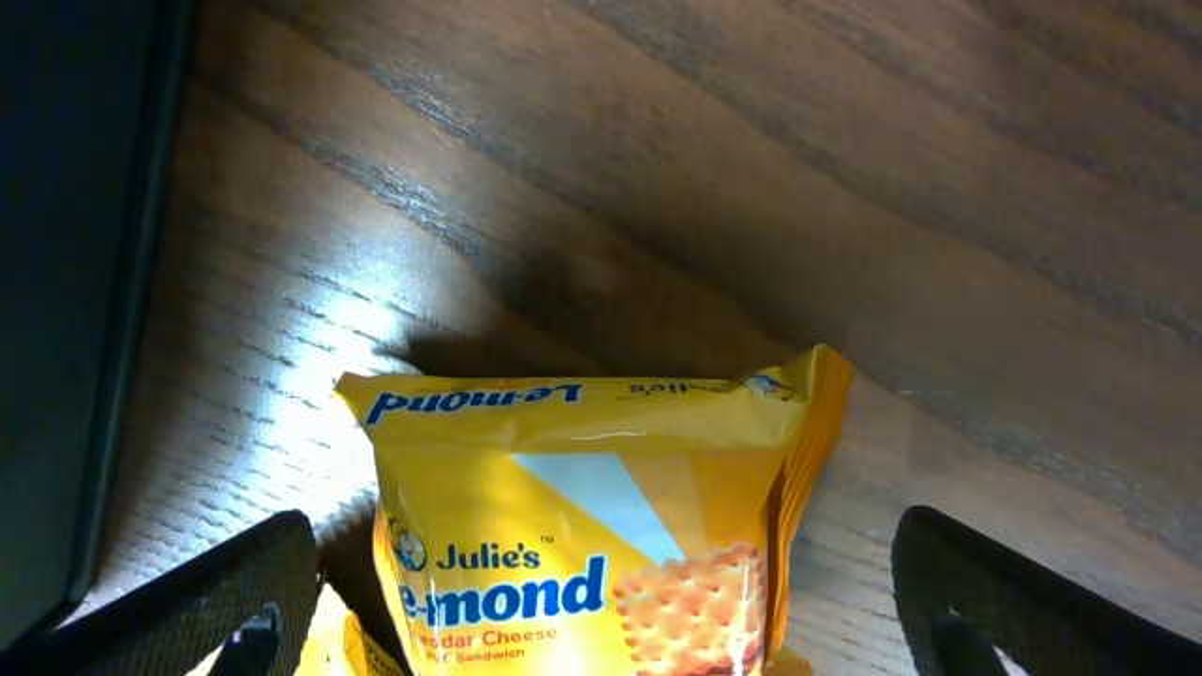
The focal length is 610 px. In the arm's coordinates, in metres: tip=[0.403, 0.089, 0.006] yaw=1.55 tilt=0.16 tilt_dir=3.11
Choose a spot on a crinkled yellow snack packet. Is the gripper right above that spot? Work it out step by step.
Crinkled yellow snack packet: at (594, 498)
Going straight down, the gripper lands at: (594, 558)
Error right in the image ≈ 0.000 m
Error up in the image ≈ 0.015 m
Image right, in the arm's axes = (cos(yaw), sin(yaw)) = (cos(1.55), sin(1.55)) = (0.021, 1.000)
Image up, in the arm's axes = (-sin(yaw), cos(yaw)) = (-1.000, 0.021)
Move = error right × image right + error up × image up = 0.000 × (0.021, 1.000) + 0.015 × (-1.000, 0.021) = (-0.015, 0.000) m
Goal = tip + move = (0.403, 0.089) + (-0.015, 0.000) = (0.388, 0.089) m
Distance to move = √((-0.015)² + 0.000²) = 0.015 m
Lined up (within 0.02 m)? 0.015 < 0.02, so yes
